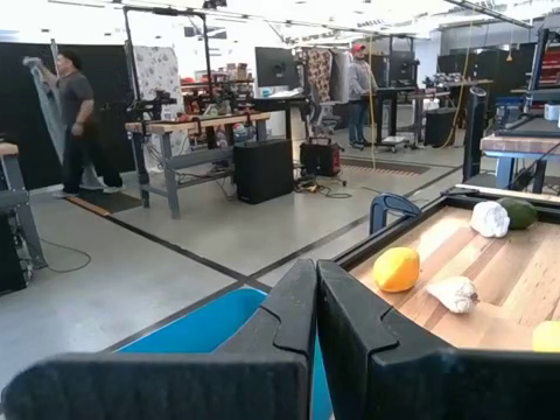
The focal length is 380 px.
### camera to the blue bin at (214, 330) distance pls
1.1ft

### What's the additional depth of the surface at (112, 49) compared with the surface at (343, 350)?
14.1ft

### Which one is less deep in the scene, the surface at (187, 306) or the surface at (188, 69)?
the surface at (187, 306)

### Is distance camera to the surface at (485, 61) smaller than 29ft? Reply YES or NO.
YES

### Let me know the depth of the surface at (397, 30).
17.0ft

